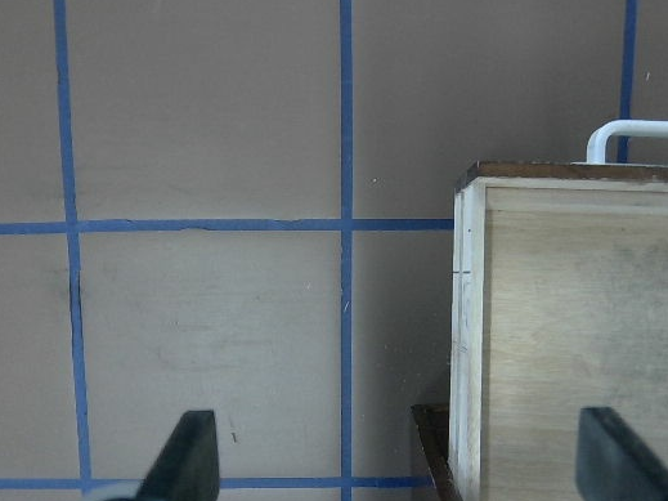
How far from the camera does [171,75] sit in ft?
1.71

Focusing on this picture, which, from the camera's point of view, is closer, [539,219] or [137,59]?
[539,219]

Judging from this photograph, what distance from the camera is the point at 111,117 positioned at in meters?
0.52

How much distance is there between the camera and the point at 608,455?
0.12 meters

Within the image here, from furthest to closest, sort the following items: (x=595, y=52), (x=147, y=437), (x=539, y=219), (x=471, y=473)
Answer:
(x=147, y=437) > (x=595, y=52) > (x=539, y=219) > (x=471, y=473)

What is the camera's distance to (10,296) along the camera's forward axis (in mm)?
539

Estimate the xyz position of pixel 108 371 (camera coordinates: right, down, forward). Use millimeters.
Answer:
(-202, 109, 543)

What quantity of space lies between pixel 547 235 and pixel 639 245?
0.07 metres

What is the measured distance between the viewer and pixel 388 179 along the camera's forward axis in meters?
0.52

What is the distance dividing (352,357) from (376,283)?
0.07 metres

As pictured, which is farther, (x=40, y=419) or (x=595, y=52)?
(x=40, y=419)

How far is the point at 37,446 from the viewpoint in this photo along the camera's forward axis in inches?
21.67

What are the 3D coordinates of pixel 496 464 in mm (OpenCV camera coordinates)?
(112, 148, 409)

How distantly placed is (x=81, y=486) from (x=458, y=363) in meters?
0.38

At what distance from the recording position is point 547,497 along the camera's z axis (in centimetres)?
40.7

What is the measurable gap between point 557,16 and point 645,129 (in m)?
0.17

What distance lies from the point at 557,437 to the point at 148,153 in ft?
1.30

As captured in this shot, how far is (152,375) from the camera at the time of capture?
54.3cm

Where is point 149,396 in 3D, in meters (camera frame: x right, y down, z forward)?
(-0.166, 0.131, 0.545)

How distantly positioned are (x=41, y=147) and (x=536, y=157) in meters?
0.43

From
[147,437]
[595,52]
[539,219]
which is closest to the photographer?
[539,219]

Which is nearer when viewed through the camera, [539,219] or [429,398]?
[539,219]

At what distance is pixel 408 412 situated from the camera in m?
0.54
